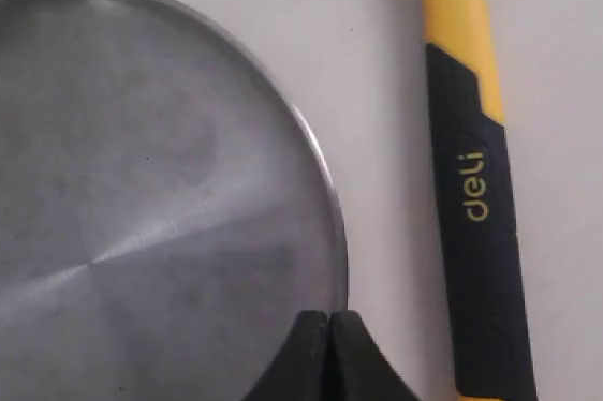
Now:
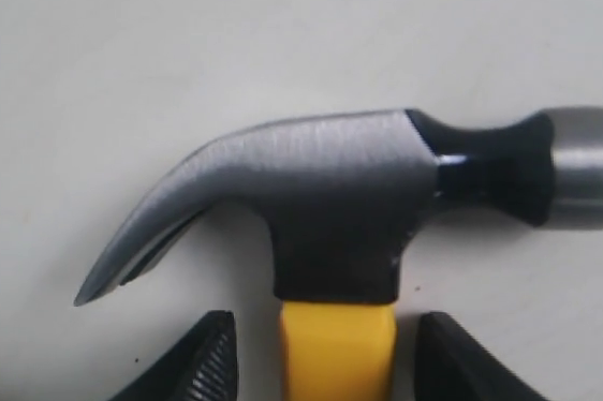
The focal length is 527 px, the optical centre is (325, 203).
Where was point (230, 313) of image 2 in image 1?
on the gripper
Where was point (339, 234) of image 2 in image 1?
out of view
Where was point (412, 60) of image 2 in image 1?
out of view
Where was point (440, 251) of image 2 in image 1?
out of view
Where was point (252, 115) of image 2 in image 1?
out of view
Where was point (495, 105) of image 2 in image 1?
out of view
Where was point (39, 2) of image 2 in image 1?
out of view
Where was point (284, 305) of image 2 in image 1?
out of view
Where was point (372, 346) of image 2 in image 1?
out of view
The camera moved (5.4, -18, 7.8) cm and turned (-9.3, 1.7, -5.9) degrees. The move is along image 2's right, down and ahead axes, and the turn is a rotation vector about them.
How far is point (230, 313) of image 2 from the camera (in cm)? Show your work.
Same point in image 1: it moves with the camera, so can't triangulate
Depth ≈ 11.4 cm
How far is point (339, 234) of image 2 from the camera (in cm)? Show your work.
Same point in image 1: out of view, so can't triangulate
Depth ≈ 10.1 cm
